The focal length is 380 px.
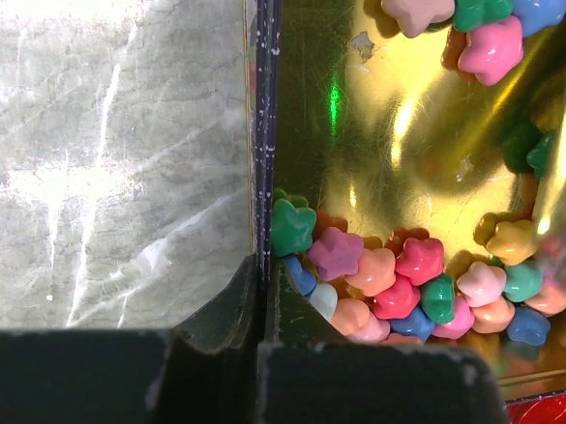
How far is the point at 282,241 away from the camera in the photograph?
14.8 centimetres

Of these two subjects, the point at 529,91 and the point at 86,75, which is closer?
the point at 86,75

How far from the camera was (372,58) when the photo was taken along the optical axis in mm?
140

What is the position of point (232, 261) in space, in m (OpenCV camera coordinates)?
(-0.022, 0.022, 0.168)

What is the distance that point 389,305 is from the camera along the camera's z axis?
0.566 feet

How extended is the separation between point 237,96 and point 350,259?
80 millimetres

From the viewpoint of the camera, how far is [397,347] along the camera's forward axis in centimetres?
3.3

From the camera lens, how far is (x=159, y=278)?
0.539 ft

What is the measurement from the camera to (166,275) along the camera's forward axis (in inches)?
6.48

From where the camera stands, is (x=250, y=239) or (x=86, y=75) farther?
(x=250, y=239)

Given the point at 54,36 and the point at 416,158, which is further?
the point at 416,158

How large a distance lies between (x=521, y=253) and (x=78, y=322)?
0.20m

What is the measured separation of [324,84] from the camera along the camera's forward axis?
0.14 meters

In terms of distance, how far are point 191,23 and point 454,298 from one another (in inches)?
6.47

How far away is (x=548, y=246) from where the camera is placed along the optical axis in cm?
17.9

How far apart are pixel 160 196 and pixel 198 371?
0.12 m

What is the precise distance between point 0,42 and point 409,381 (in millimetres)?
149

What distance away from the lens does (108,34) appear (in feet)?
0.41

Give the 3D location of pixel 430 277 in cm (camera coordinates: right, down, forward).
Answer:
(6.8, 3.1, 17.4)

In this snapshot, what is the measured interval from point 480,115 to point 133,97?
136mm

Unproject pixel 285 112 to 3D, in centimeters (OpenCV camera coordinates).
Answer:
(0.1, -3.7, 14.1)
